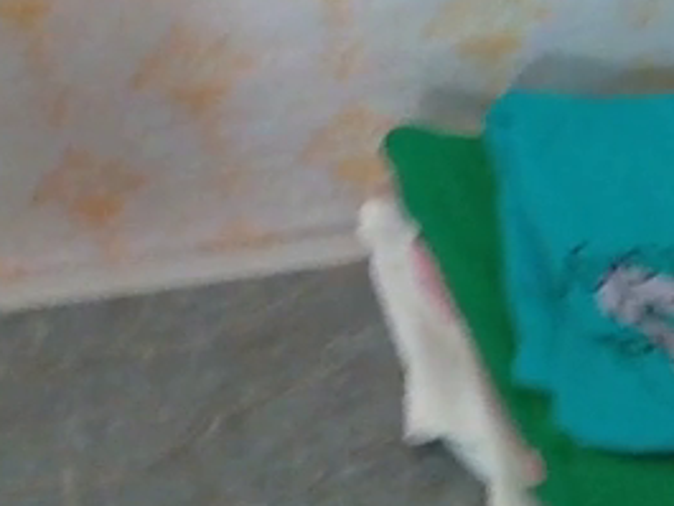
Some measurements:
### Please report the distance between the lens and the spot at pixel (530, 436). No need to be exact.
0.38m

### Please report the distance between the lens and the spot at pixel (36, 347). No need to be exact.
0.49m

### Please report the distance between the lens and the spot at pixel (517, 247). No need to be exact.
0.41m

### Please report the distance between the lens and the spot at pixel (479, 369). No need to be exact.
0.42m

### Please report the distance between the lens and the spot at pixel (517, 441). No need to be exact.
0.39m

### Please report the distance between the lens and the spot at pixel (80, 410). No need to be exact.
0.46m

